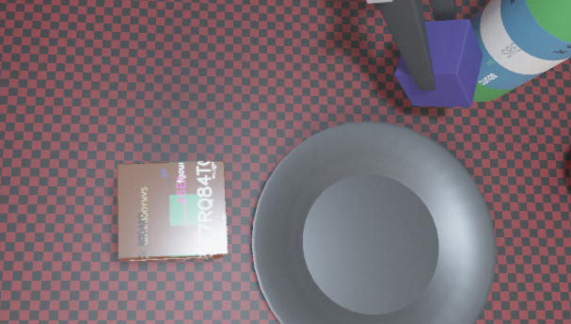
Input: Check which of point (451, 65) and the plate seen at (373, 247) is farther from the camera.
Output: plate seen at (373, 247)
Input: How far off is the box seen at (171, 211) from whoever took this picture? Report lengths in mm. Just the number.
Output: 399
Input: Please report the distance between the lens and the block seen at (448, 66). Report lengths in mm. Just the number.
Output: 467
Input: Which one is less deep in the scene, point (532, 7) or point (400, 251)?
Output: point (532, 7)
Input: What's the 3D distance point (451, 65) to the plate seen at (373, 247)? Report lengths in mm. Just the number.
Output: 176
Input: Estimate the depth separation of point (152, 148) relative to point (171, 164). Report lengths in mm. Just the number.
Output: 127
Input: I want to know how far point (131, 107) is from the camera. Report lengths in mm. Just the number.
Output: 536
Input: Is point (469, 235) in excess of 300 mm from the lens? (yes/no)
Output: Yes.
